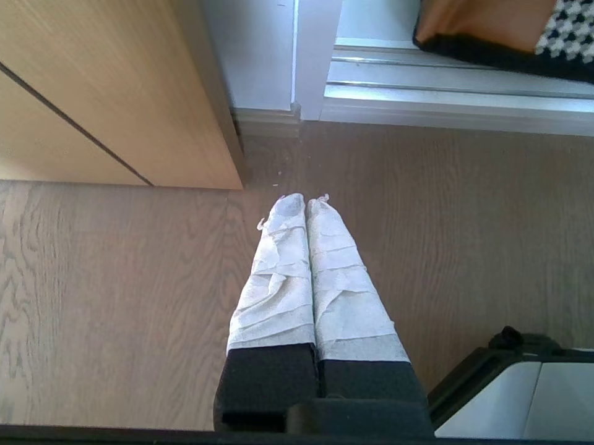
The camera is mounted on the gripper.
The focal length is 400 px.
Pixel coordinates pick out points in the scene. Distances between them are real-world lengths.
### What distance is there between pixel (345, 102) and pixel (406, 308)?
About 359 mm apart.

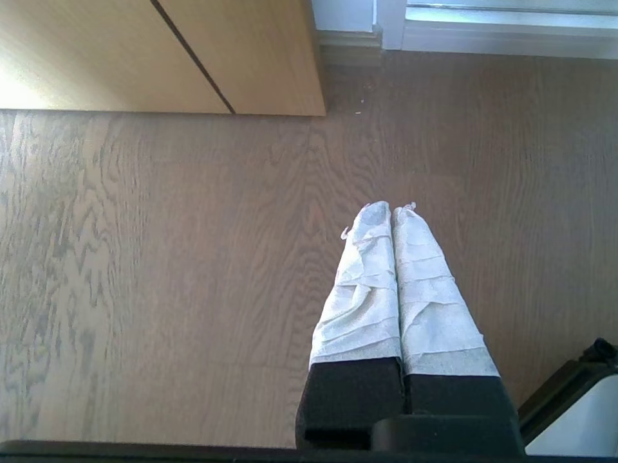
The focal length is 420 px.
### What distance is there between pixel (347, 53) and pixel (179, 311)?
About 520 mm apart.

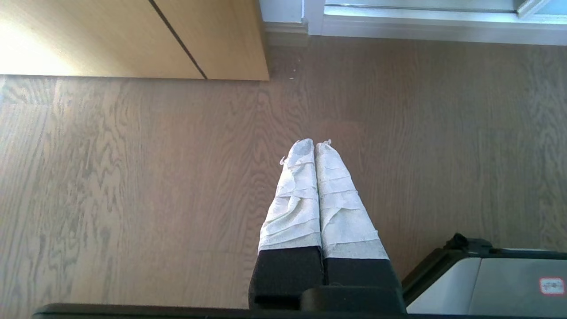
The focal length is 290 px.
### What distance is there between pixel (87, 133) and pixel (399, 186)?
About 785 mm apart.

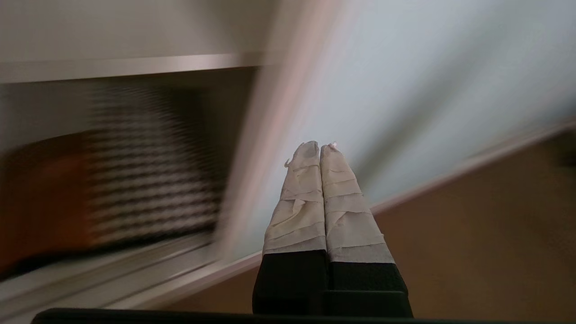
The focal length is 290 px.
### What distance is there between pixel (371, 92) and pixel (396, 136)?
About 189 mm apart.

